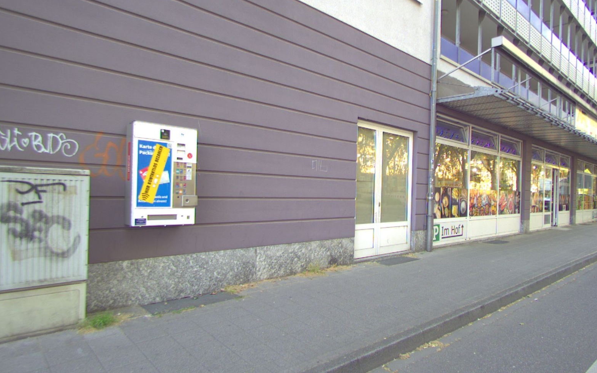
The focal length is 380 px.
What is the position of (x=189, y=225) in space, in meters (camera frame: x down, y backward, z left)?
(0.45, -4.50, 1.27)

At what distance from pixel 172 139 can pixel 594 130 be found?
48.4 feet

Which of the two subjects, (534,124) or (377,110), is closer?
(377,110)

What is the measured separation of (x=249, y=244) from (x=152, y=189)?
157cm

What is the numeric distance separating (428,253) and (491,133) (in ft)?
17.8

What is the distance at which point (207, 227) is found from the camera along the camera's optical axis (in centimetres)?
467

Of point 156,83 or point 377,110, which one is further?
point 377,110

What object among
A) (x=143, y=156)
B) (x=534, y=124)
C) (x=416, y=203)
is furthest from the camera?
(x=534, y=124)

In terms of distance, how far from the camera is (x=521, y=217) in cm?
1215

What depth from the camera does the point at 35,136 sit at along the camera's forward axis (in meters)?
3.55

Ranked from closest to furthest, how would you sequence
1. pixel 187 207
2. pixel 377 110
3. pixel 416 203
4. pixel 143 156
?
pixel 143 156
pixel 187 207
pixel 377 110
pixel 416 203

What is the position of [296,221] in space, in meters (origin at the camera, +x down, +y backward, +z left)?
(0.49, -5.60, 0.03)

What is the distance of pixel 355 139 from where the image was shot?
255 inches

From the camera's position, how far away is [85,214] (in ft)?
12.2

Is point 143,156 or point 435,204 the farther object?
point 435,204

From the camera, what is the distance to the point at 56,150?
12.1ft

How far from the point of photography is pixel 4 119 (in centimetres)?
341

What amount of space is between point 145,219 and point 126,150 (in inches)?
29.5

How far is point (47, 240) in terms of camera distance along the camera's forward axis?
332 cm

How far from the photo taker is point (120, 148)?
402 cm

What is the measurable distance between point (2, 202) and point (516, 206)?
41.9 feet

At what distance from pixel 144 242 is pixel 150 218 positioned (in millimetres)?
397

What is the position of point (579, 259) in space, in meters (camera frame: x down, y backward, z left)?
(1.49, -7.79, -5.94)
